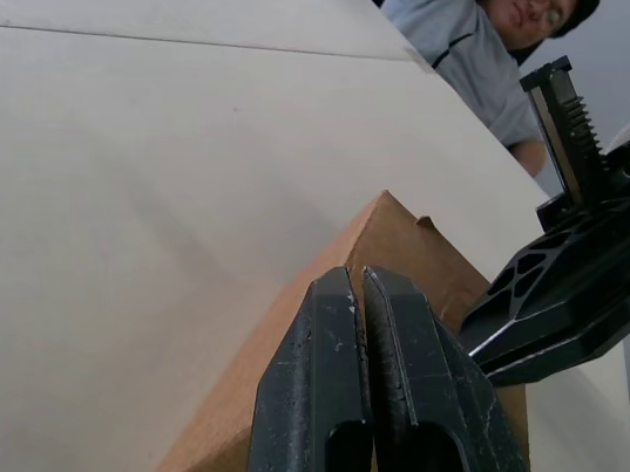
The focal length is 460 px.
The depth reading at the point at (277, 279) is 19.8 cm.
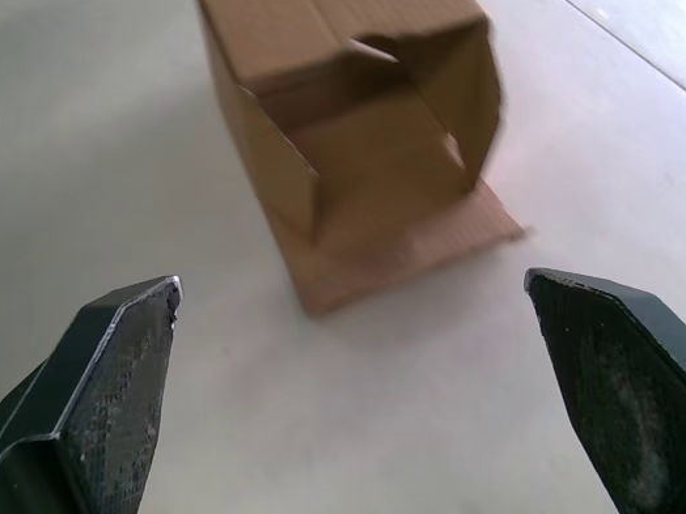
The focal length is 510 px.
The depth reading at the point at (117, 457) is 6.9 cm.
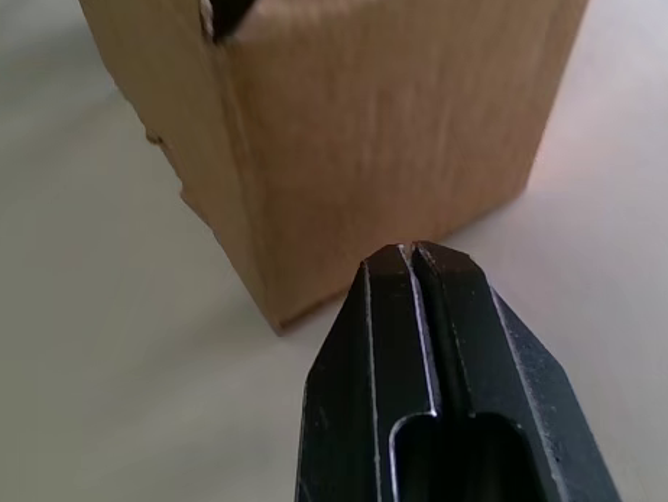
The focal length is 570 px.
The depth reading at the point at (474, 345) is 6.6 cm.
